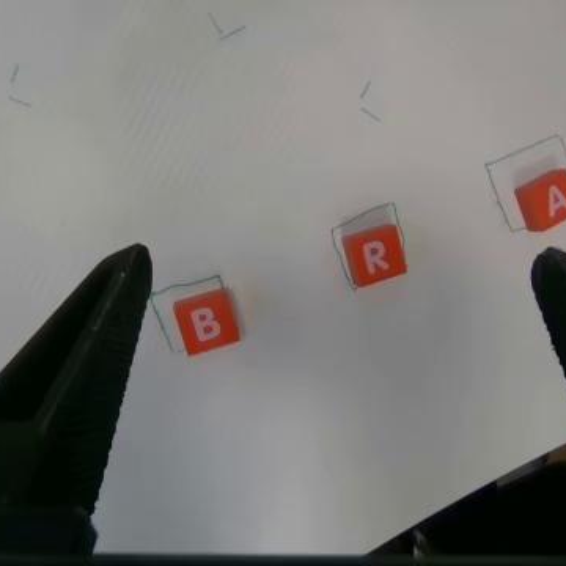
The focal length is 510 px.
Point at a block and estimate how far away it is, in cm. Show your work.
Pixel: (205, 313)
Edge pixels: (179, 330), (233, 313)
Apparent size = √((233 - 179)² + (330 - 313)²) = 57 px
True size ≈ 3.0 cm
Distance from the camera = focal length · true size / apparent size = 510 · 3.0 / 57 = 26.8 cm
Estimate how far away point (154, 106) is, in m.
0.267
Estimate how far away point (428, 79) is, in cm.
29.7
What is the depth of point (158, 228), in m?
0.276
